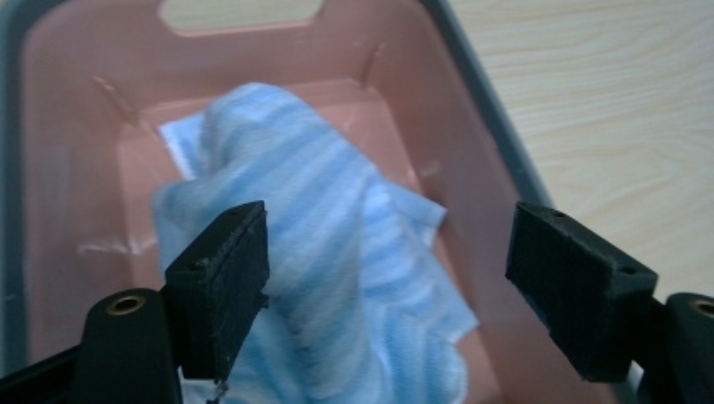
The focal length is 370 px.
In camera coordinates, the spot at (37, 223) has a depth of 12.9 centimetres.
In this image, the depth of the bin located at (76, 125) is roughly 17.2 centimetres.
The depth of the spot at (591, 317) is 7.0 centimetres.
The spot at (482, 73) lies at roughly 17.6 centimetres from the camera.
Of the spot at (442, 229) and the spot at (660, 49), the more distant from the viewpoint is the spot at (660, 49).
